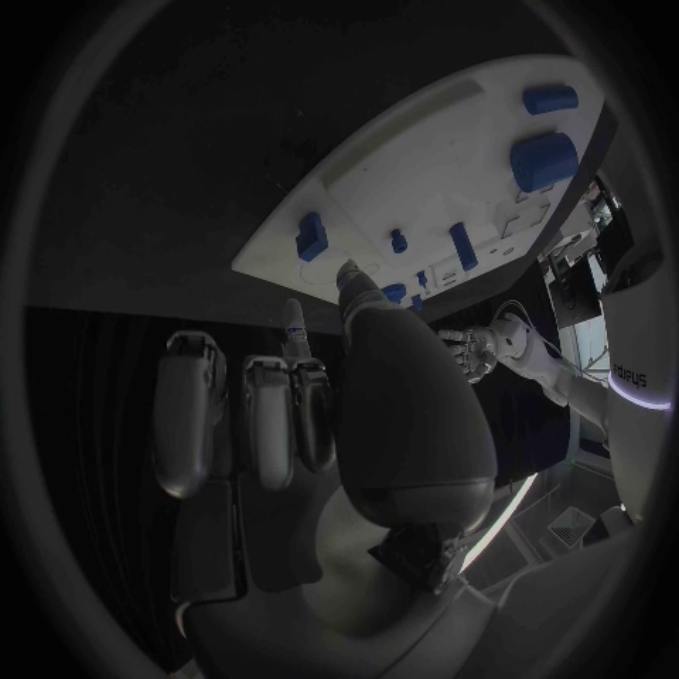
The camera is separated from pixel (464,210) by 0.14 m.
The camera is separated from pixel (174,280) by 0.16 m.
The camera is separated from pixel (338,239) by 0.17 m.
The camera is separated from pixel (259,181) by 0.11 m.
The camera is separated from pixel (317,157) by 0.10 m.
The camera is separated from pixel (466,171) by 0.10 m.
